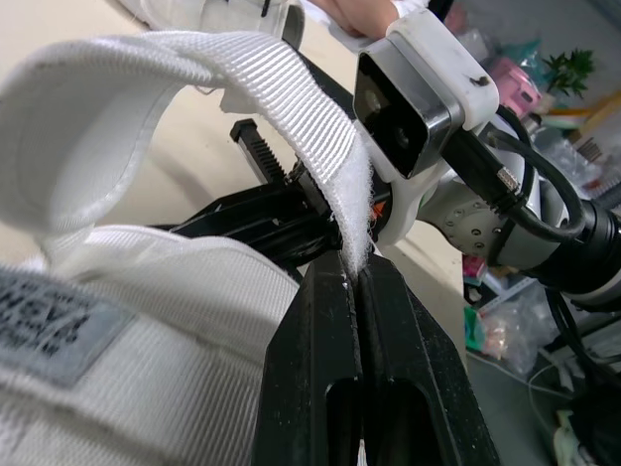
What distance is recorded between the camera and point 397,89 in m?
0.128

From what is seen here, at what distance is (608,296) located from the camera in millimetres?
244

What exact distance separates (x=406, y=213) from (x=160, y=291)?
0.395ft

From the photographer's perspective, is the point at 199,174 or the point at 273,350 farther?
the point at 199,174

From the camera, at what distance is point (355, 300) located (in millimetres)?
80

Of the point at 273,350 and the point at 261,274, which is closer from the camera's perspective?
the point at 273,350

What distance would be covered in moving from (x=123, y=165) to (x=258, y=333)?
60 mm

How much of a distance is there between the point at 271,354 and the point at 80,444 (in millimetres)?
34

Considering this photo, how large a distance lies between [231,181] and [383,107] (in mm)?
129

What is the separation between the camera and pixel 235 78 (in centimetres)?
7.2

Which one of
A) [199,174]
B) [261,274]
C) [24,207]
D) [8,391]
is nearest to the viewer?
[8,391]

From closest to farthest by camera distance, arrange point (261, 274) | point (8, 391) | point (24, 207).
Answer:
point (8, 391)
point (24, 207)
point (261, 274)

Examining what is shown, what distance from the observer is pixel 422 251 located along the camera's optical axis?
0.308 metres

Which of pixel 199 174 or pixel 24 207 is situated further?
pixel 199 174

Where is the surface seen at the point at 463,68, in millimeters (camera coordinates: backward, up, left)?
(-123, 52, -49)

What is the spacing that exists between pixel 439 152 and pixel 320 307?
0.314 ft

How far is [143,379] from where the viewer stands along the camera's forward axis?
0.071 metres

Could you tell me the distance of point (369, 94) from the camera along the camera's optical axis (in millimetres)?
144

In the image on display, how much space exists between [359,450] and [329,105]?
6.9 centimetres

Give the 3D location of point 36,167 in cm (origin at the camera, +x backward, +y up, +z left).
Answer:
(-8.2, 1.4, 5.8)

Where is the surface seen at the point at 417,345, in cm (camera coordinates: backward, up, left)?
(-6.2, -1.8, -1.7)

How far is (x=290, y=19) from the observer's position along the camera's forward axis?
1.112ft

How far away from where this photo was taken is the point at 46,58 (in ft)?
0.216
